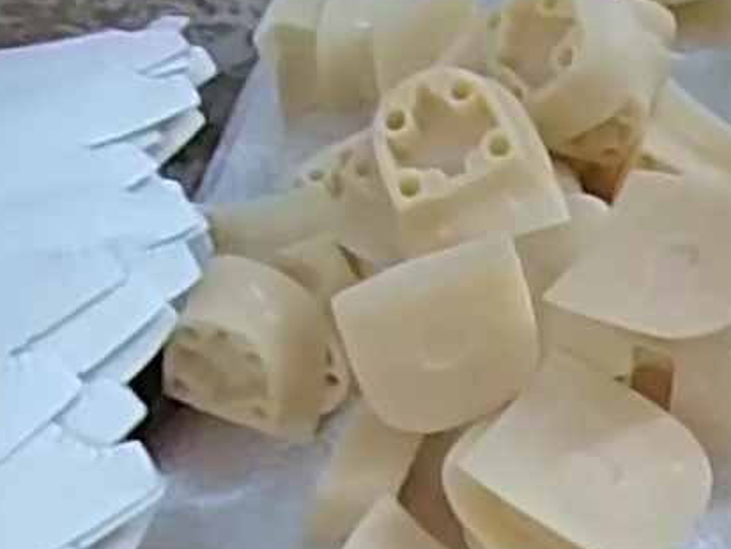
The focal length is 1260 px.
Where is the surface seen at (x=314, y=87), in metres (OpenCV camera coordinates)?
(-0.015, -0.055, 0.375)

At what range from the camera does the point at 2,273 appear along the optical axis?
12.30 inches

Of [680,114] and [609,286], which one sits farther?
[680,114]

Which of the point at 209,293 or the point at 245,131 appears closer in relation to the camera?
the point at 209,293

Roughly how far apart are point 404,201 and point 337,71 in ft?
0.35

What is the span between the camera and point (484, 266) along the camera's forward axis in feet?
0.85

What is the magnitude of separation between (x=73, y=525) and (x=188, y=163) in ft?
0.48

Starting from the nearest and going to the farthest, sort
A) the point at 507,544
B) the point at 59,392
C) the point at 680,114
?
the point at 507,544
the point at 59,392
the point at 680,114

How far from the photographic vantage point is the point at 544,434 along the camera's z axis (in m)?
0.26

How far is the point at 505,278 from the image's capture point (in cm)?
26.1

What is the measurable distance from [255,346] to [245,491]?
48 mm

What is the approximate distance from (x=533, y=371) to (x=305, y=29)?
0.14 m

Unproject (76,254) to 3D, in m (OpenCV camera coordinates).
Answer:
(-0.069, -0.005, 0.313)

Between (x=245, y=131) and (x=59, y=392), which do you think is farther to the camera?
(x=245, y=131)

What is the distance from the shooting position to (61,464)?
0.28 metres

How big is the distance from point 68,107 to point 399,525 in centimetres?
16.0

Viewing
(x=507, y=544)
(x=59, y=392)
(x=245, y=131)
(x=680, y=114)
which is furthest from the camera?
(x=245, y=131)

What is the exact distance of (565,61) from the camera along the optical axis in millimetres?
299

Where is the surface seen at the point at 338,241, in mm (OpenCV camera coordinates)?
(-6, -8, 311)

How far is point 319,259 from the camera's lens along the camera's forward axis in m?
0.31

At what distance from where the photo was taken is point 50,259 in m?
0.31

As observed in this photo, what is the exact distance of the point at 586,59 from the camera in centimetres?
29.8

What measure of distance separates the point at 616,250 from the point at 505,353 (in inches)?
1.31
